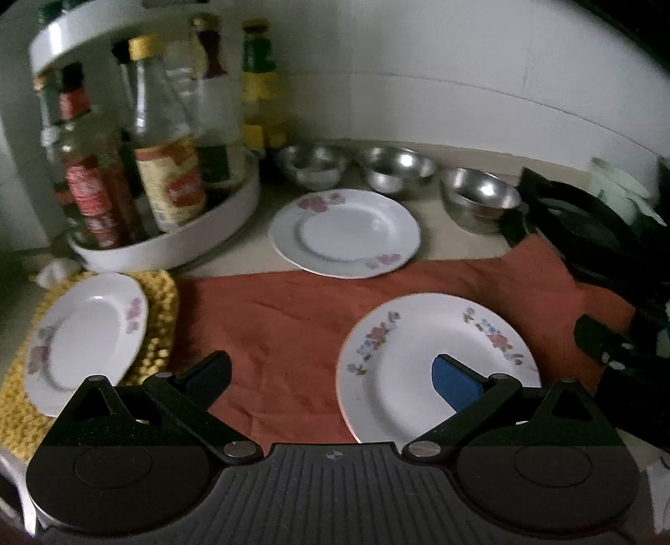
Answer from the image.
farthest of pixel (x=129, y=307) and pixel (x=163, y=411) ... Pixel (x=129, y=307)
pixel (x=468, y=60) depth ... 39 cm
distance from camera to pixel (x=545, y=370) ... 23 cm
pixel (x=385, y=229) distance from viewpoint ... 37 cm
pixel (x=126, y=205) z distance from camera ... 27 cm
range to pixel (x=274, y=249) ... 36 cm
